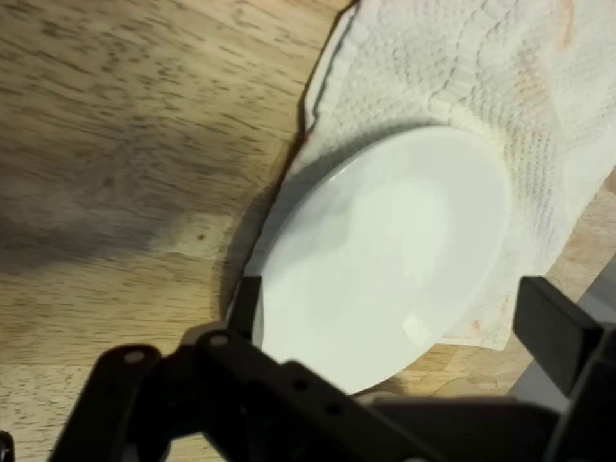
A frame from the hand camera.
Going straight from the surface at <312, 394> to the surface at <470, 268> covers 22.5cm.
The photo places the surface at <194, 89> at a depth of 17.2cm.
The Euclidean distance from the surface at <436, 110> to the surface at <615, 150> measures 18.6cm.
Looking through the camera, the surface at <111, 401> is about 9.3cm away.
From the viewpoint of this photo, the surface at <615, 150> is 33.4cm away.
